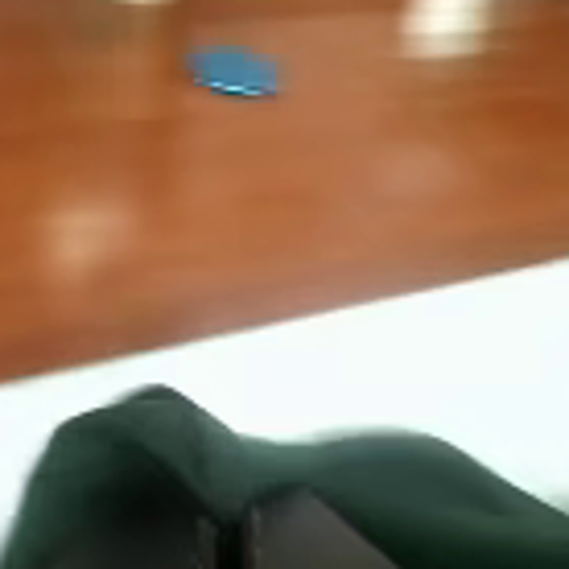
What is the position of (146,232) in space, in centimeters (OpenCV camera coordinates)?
(-14.6, -5.4, 104.6)

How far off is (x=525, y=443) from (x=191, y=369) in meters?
0.312

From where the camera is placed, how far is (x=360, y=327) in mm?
989

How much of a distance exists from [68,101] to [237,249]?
0.324 metres

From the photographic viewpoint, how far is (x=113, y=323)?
93.5cm

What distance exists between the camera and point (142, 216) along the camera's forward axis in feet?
3.495

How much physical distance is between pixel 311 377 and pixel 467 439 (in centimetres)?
15.3

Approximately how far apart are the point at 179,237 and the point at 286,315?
153 mm

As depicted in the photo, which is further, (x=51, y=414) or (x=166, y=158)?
(x=166, y=158)

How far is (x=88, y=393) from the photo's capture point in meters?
0.865

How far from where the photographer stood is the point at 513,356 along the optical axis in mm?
994

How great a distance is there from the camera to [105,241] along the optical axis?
1.023m

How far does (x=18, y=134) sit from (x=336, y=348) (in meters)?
0.462

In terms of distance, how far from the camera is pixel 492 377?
3.175ft

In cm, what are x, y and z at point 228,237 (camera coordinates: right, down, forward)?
(-6.0, -5.1, 106.7)

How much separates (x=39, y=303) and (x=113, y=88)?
40.6cm

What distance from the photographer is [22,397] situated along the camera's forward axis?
84.8 centimetres

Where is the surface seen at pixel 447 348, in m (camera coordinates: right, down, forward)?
(0.161, 0.064, 0.988)

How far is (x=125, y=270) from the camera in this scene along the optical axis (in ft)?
3.269
